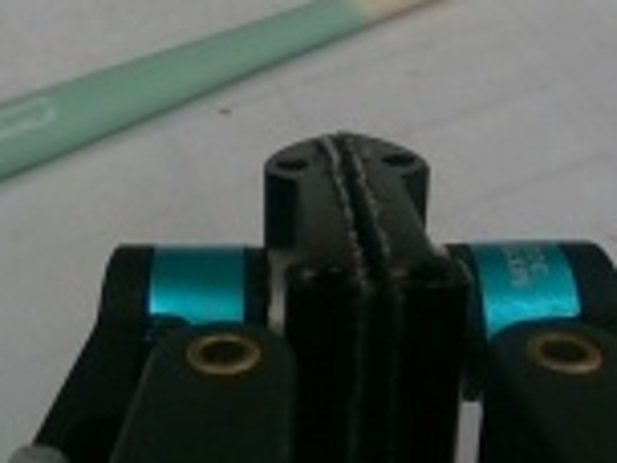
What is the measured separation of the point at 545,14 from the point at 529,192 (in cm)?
4.9

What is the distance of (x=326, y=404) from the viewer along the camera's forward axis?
0.241 feet

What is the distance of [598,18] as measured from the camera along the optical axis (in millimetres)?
184

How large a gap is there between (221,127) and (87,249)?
0.04 m

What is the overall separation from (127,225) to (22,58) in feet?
0.17

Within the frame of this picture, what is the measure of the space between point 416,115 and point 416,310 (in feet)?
0.33

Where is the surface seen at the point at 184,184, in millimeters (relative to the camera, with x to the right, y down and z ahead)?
(-22, -9, 157)

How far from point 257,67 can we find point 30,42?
49mm

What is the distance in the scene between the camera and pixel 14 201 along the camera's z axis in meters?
0.15

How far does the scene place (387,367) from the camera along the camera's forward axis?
74 mm

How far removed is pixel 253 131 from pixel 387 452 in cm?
9.8

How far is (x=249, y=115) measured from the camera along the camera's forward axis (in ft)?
0.55

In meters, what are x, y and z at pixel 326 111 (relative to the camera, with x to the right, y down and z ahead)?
(0.003, -0.023, 0.168)

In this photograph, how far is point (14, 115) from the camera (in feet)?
0.52

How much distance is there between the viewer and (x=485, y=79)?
0.567 ft

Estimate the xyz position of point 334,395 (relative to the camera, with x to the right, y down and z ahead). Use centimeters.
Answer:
(0.2, 1.3, 7.4)

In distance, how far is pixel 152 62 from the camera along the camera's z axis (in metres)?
0.17

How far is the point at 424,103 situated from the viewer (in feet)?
0.56
